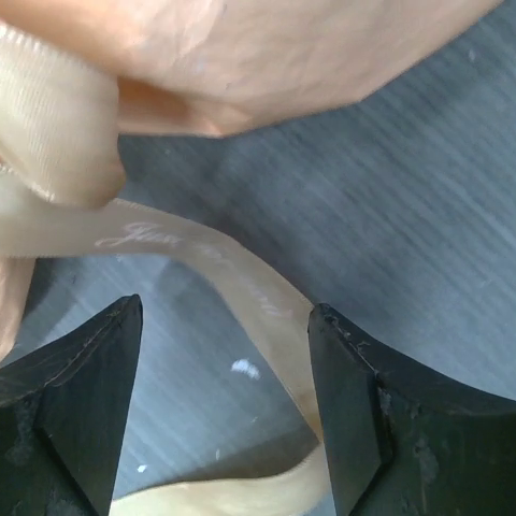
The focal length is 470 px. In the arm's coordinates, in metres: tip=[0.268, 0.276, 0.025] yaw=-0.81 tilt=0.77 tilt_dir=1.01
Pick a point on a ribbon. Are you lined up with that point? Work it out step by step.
Ribbon: at (187, 242)
Spot straight below the gripper: (230, 304)
Gap right in the image ≈ -0.012 m
Gap up in the image ≈ 0.022 m
Image right, in the arm's axes = (cos(yaw), sin(yaw)) = (cos(-0.81), sin(-0.81)) = (0.689, -0.724)
Image up, in the arm's axes = (-sin(yaw), cos(yaw)) = (0.724, 0.689)
Move = gap right · image right + gap up · image up = -0.012 · (0.689, -0.724) + 0.022 · (0.724, 0.689) = (0.008, 0.024) m
New position = tip + move = (0.268, 0.276) + (0.008, 0.024) = (0.276, 0.300) m
Length of the move = √(0.008² + 0.024²) = 0.025 m
Lined up (within 0.02 m)? 0.025 ≥ 0.02, so no
